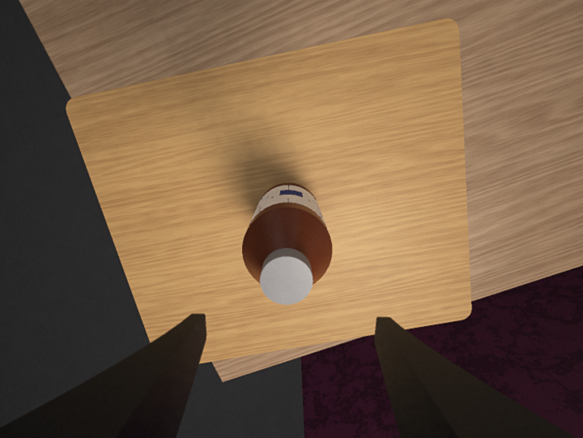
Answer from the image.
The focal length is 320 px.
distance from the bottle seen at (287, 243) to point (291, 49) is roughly 7.5 in
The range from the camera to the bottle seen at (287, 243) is 7.6 in.
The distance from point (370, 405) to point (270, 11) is 28.6 in.
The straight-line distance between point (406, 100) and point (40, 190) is 46.5 in.
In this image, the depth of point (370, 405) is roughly 26.5 in.
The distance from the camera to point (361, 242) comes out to 13.2 in.
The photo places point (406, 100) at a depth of 11.7 in.
